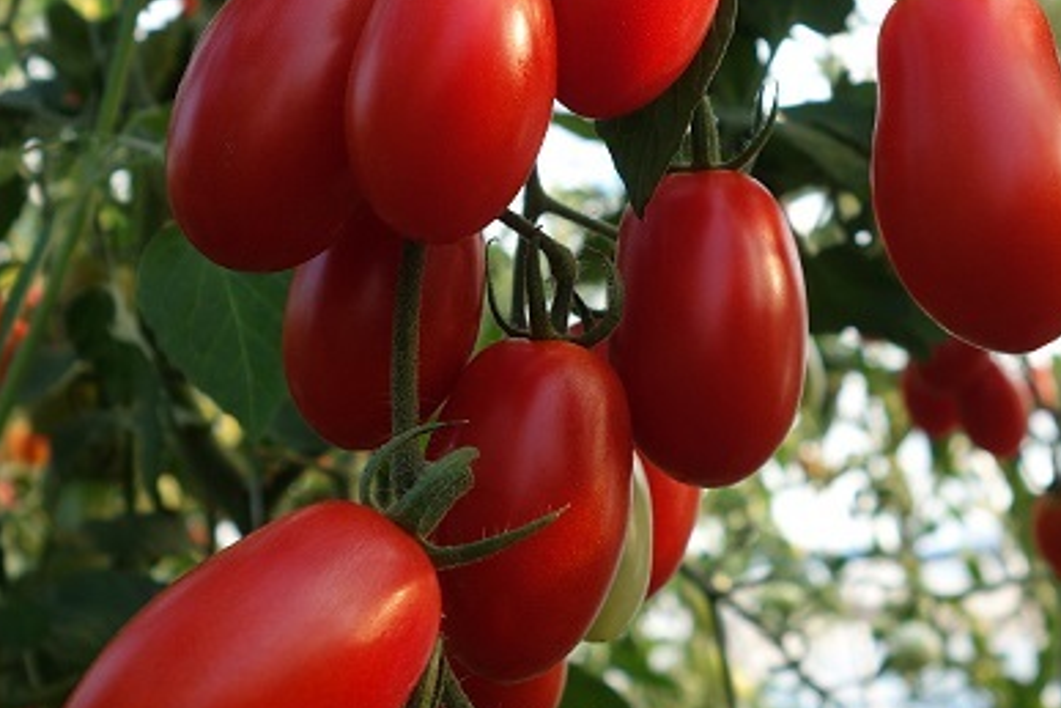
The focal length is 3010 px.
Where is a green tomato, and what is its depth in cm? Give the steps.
Pixel: (629, 566)
Opposite edges: (607, 643), (640, 459)
Span in the image = √((640 - 607)² + (643 - 459)²) = 187 px
Real span ≈ 2.1 cm
Depth = focal length · real span / span in the image = 3010 · 2.1 / 187 = 33.8 cm
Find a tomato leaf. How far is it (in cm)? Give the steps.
Pixel: (217, 327)
Opposite edges: (154, 237), (278, 413)
Span in the image = √((278 - 154)² + (413 - 237)²) = 215 px
Real span ≈ 3.2 cm
Depth = focal length · real span / span in the image = 3010 · 3.2 / 215 = 44.8 cm
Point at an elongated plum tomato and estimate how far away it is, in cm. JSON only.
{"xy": [237, 701], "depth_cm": 27.4}
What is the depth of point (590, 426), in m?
0.309
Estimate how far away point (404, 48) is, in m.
0.287
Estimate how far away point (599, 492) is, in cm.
30.7
